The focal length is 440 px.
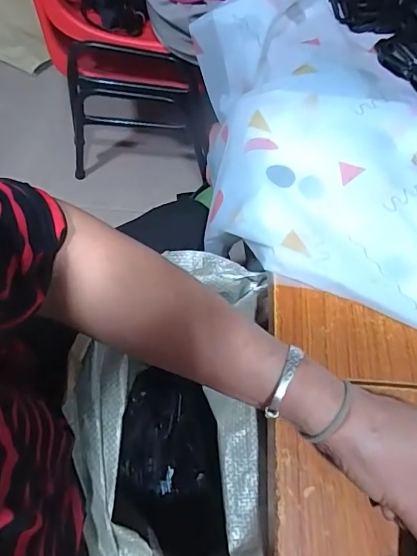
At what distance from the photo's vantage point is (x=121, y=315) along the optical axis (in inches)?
11.68

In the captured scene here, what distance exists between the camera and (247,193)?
46.4 centimetres

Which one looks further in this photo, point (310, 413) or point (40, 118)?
point (40, 118)

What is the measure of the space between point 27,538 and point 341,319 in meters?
0.29

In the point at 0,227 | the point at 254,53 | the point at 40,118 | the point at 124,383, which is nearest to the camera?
the point at 0,227

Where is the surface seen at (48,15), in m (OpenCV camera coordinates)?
(-0.299, -0.490, 0.793)

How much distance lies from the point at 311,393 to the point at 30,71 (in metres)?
1.34

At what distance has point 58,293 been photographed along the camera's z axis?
295mm

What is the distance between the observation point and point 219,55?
1.792 feet

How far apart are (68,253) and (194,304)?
0.09m

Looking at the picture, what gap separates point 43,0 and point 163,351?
77.6 centimetres

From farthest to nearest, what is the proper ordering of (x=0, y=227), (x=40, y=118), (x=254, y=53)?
(x=40, y=118) > (x=254, y=53) > (x=0, y=227)

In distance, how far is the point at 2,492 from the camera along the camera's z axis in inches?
9.30

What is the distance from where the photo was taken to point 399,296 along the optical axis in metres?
0.41

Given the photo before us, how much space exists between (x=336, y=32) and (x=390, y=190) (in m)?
0.27

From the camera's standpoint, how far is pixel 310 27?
21.96 inches

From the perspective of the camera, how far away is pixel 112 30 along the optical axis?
32.04 inches

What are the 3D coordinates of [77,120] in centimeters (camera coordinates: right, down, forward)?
(-29.8, -36.0, 98.7)

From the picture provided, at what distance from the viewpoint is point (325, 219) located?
0.44 metres

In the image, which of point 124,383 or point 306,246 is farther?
point 124,383

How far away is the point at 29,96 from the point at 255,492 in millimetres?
1290

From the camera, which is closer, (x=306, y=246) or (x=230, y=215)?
(x=306, y=246)

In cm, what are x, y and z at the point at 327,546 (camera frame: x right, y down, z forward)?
(8.7, 19.4, 33.8)
